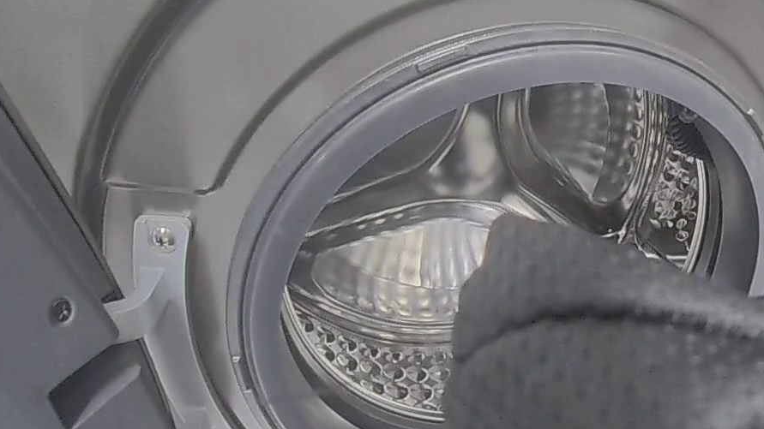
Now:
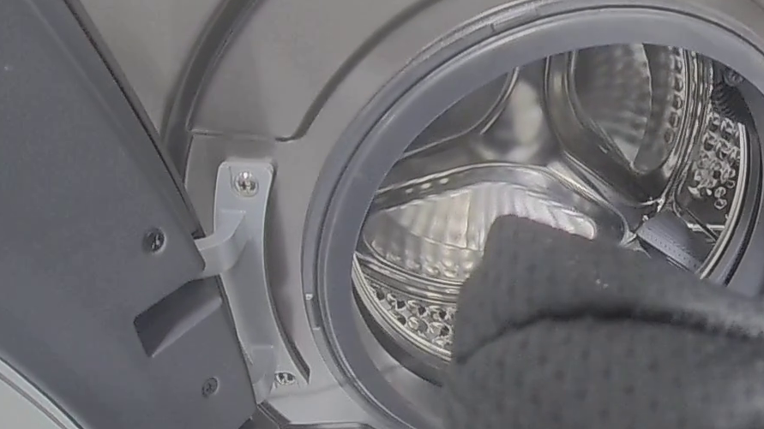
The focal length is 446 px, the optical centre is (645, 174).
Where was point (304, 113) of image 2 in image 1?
[222, 162]
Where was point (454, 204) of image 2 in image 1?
[408, 239]
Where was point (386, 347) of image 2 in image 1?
[328, 402]
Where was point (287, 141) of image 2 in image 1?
[205, 193]
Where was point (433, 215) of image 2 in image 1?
[386, 251]
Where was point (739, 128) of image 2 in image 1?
[697, 163]
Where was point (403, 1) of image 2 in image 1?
[325, 39]
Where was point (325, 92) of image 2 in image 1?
[244, 139]
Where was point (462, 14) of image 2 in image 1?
[389, 52]
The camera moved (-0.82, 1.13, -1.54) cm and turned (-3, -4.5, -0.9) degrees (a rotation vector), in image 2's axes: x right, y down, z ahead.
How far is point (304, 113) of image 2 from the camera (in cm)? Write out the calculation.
In image 1: (222, 162)
Lens distortion: too large to triangulate
Depth ≈ 16.0 cm
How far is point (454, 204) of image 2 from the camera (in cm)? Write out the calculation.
In image 1: (408, 239)
Lens distortion: too large to triangulate
Depth ≈ 53.6 cm
